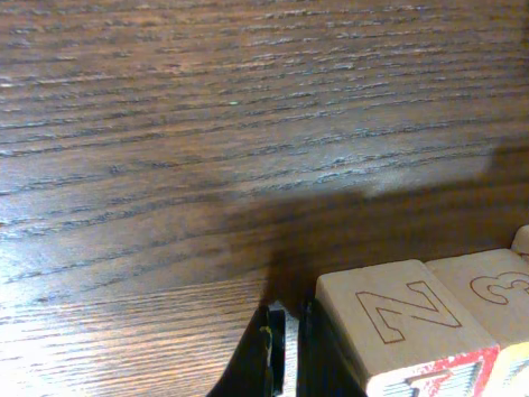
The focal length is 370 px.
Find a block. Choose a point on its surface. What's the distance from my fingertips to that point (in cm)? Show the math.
Where the fingertips would meet: at (273, 324), depth ≈ 9.5 cm
Block: at (419, 350), depth ≈ 7.6 cm
Forward = object depth − fingertip depth = 7.6 − 9.5 = -1.9 cm
Right of the fingertips ≈ 3.1 cm
Down from the fingertips ≈ -0.1 cm
Total distance = √(forward² + right² + down²) = √((-1.9)² + 3.1² + (-0.1)²) = 3.6 cm
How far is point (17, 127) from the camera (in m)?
0.064
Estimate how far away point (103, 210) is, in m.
0.074
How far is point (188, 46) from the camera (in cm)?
6.4
